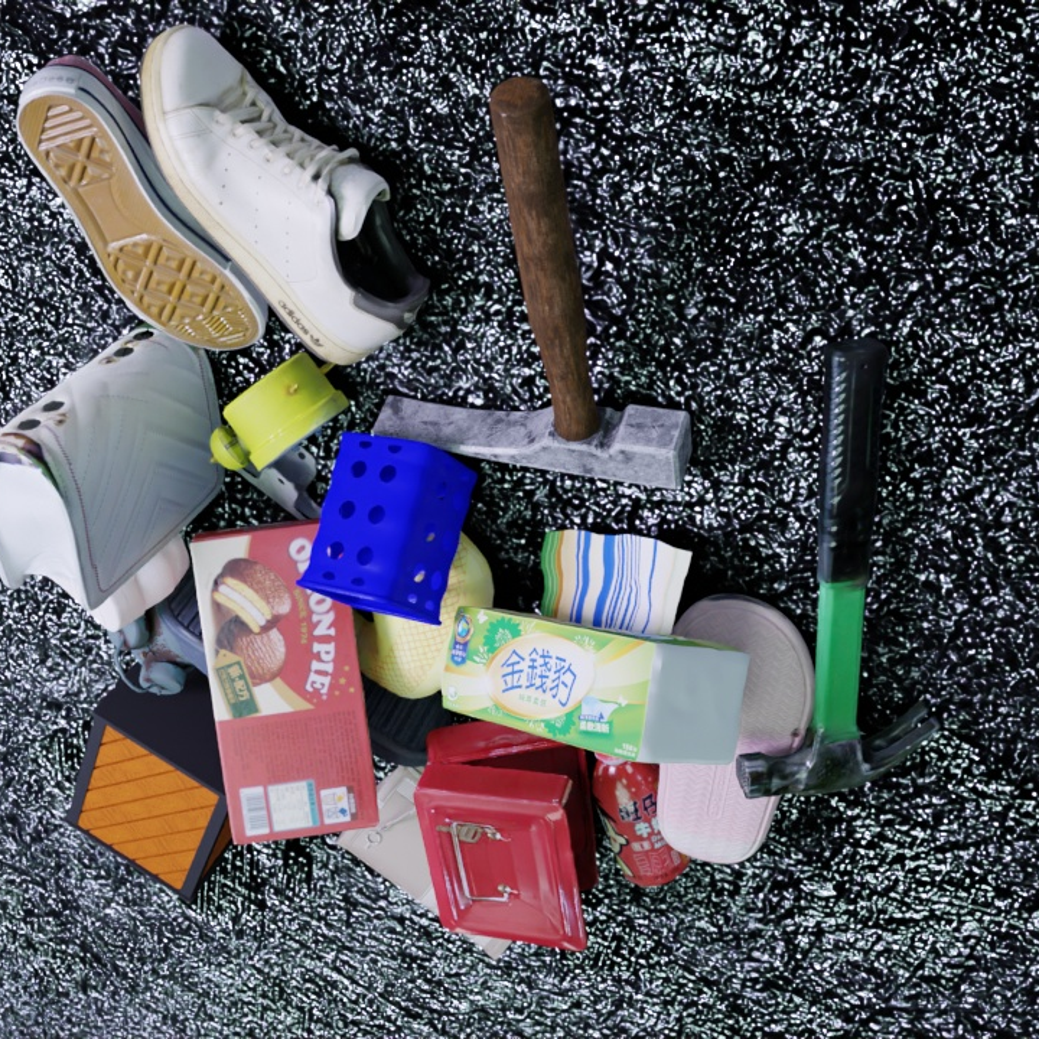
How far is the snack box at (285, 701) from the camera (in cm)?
100.8
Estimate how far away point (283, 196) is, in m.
0.794
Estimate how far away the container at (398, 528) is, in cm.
93.1
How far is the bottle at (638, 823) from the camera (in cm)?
102.8
